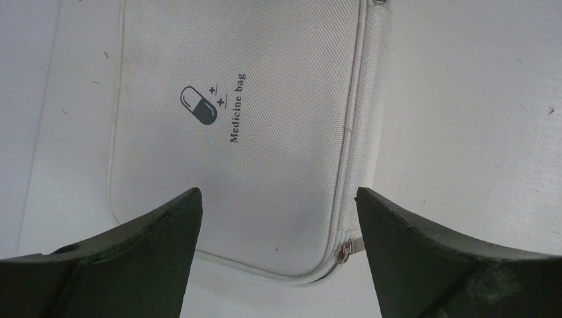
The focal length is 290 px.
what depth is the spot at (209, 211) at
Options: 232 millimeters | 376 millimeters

232 millimeters

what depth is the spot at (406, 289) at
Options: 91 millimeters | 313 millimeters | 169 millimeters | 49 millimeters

91 millimeters

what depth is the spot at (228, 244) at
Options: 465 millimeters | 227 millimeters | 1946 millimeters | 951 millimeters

227 millimeters

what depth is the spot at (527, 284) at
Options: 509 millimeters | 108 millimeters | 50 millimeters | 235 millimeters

50 millimeters

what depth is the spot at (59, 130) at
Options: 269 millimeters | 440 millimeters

440 millimeters

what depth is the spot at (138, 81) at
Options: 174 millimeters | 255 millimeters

255 millimeters

